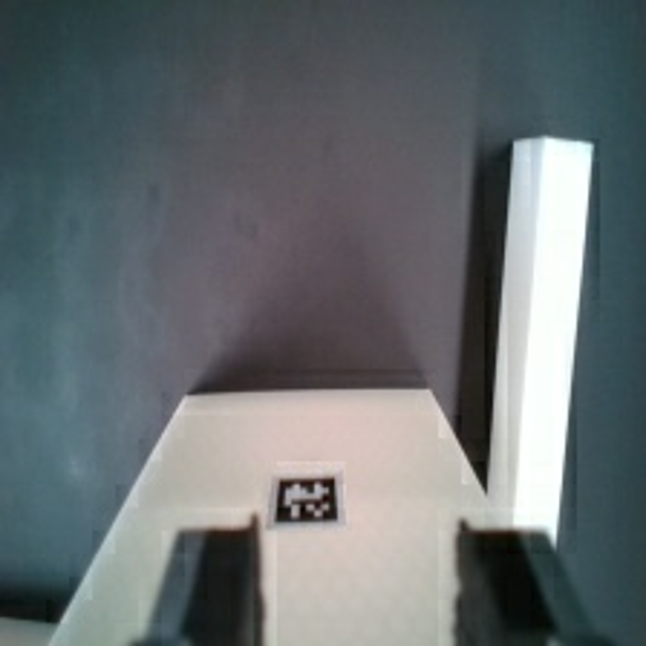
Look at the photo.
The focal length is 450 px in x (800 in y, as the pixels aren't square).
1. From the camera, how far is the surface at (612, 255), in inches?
Looks like 8.7 inches.
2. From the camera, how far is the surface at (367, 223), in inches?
Looks like 8.5 inches.
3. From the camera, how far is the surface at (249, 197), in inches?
Looks like 8.4 inches.
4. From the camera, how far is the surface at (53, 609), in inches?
Looks like 9.1 inches.
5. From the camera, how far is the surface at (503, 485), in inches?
Looks like 8.5 inches.
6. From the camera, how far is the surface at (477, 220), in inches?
Looks like 8.6 inches.
